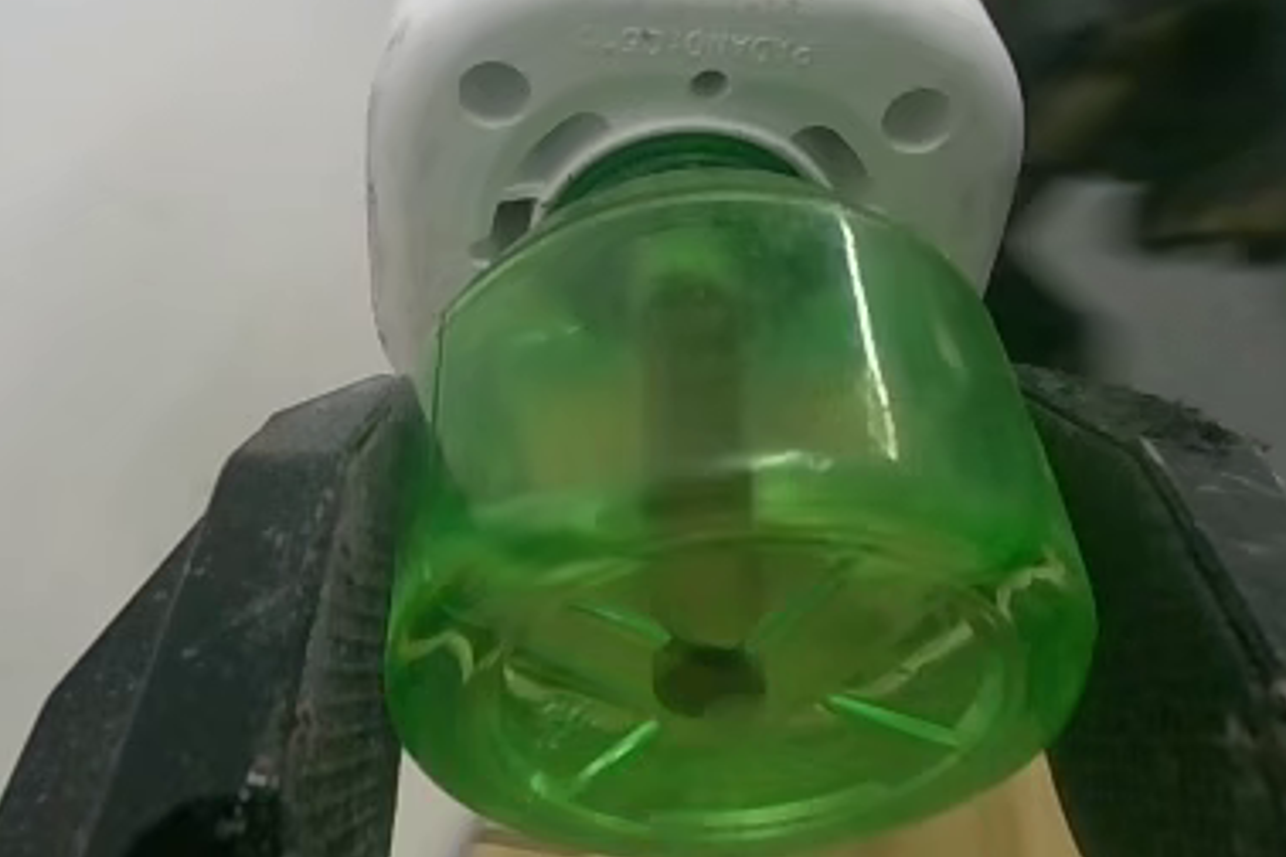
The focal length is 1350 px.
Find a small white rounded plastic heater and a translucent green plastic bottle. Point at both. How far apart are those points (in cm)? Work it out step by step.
Small white rounded plastic heater: at (682, 45), depth ≈ 9.7 cm
Translucent green plastic bottle: at (729, 522), depth ≈ 7.0 cm
Offset in the image plane ≈ 3.0 cm
Depth offset = 9.7 - 7.0 = 2.7 cm
Distance = sqrt(offset in the image plane^2 + depth offset^2) = sqrt(3.0^2 + 2.7^2) = 4.0 cm
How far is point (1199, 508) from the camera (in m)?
0.071
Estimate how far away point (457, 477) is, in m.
0.078
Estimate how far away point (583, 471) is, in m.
0.074
